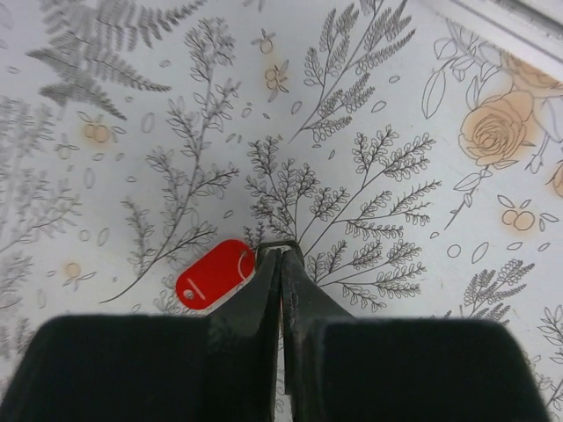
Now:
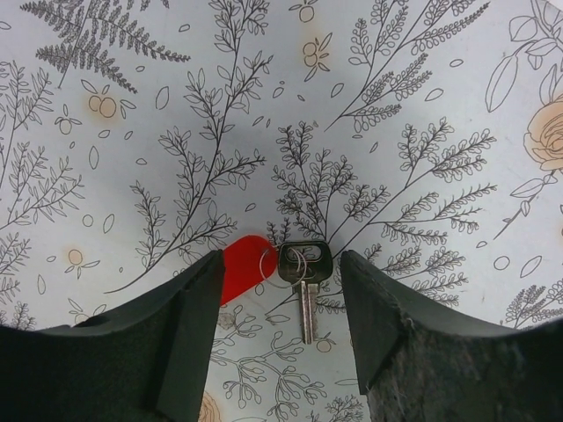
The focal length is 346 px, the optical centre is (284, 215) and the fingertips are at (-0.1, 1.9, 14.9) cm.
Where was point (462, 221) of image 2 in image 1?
[414, 215]
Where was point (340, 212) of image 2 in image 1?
[307, 213]
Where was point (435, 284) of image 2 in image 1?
[397, 274]
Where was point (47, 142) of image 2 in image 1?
[48, 167]
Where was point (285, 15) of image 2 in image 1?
[248, 48]
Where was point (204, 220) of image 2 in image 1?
[188, 228]
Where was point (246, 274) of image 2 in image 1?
[227, 276]
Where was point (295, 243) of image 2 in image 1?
[269, 244]
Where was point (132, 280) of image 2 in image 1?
[125, 289]
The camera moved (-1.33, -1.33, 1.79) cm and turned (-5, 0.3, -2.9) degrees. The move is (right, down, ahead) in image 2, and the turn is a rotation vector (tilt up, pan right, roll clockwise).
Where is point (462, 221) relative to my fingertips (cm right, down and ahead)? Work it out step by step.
Match in image 1: (414, 215)
Lens distortion: small
Without the rotation = (414, 215) rotated by (5, -0.3, 2.9) degrees = (413, 191)
Parallax in x = 413 - 462 = -49 px
Pixels from centre = 413 - 284 = 129 px
Depth = (focal length × move right - pixels from centre × move ahead) / parallax = (346 × (-1.33) - 129 × 1.79) / (-49) = (-460.18 - 230.91) / (-49) = -691.09 / (-49) = 14.1 cm
Right of the camera = (x - centre x) × depth / focal length = (462 - 284) × 14.1 / 346 = 7.3 cm
Down from the camera = (y - centre y) × depth / focal length = (221 - 215) × 14.1 / 346 = 0.2 cm
Offset = (right, down, depth) - fingertips = (7.3, 0.2, 14.1) - (-0.1, 1.9, 14.9) = (7.4, -1.7, -0.8) cm
Would the fingertips close on that exact spot? no
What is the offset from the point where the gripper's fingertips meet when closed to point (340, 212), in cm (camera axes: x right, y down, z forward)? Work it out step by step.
Match in image 1: (307, 213)
Lens distortion: small
Without the rotation = (307, 213) rotated by (5, -0.3, 2.9) degrees = (306, 184)
Parallax in x = 306 - 340 = -34 px
Pixels from centre = 306 - 284 = 22 px
Depth = (focal length × move right - pixels from centre × move ahead) / parallax = (346 × (-1.33) - 22 × 1.79) / (-34) = (-460.18 - 39.38) / (-34) = -499.56 / (-34) = 14.7 cm
Right of the camera = (x - centre x) × depth / focal length = (340 - 284) × 14.7 / 346 = 2.4 cm
Down from the camera = (y - centre y) × depth / focal length = (212 - 215) × 14.7 / 346 = -0.1 cm
Offset = (right, down, depth) - fingertips = (2.4, -0.1, 14.7) - (-0.1, 1.9, 14.9) = (2.5, -2.0, -0.2) cm
Would the fingertips close on that exact spot? maybe
